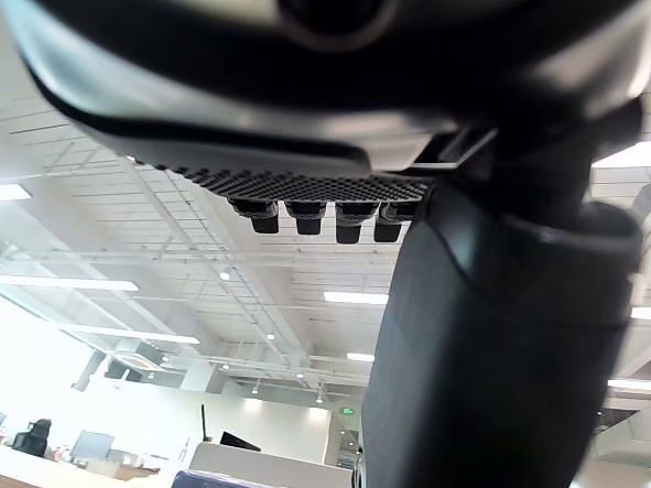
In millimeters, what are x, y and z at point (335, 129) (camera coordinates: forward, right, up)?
(47, 1, 16)

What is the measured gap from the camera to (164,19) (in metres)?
0.041

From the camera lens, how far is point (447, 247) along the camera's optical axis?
0.049m

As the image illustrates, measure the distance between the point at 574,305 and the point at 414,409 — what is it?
0.027 m

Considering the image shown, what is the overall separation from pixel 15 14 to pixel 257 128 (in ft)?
0.105

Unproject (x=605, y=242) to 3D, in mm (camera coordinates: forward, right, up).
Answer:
(40, 35, 0)

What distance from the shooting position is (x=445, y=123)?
4.6 cm

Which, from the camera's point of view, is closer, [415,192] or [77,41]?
[77,41]

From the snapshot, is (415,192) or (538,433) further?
(415,192)

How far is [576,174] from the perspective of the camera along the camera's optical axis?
0.048 m

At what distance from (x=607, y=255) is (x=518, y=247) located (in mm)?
10

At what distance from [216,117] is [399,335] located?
4.5cm

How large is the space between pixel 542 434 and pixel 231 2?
66 mm

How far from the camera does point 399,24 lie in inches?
1.58

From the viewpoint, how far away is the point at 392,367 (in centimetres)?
5.8

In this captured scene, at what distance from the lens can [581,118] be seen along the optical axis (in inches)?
1.80

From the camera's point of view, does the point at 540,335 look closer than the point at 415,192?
Yes

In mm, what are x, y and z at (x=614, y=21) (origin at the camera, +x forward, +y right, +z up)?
(39, 34, 26)

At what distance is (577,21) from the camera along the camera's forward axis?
0.129 ft

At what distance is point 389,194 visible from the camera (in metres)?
0.071

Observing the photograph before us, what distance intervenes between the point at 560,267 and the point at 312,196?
52 millimetres
